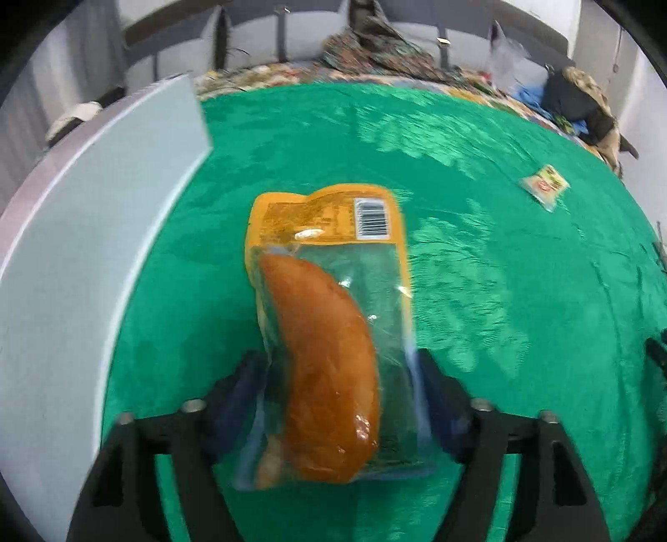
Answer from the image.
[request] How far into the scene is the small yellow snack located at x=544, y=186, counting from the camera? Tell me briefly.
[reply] Maybe 187 mm.
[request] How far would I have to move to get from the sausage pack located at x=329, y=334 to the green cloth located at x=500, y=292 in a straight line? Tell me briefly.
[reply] Looks like 120 mm.
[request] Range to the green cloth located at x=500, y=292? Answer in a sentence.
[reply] The green cloth located at x=500, y=292 sits about 140 mm away.
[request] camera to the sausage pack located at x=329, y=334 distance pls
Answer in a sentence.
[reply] The depth is 88 mm.
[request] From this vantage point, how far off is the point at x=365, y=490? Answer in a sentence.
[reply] The depth is 89 mm.
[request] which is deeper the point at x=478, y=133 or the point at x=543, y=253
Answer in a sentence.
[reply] The point at x=478, y=133 is the more distant one.
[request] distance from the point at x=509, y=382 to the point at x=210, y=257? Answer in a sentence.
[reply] I get 198 mm.
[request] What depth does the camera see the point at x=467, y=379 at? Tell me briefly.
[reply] Depth: 115 mm.
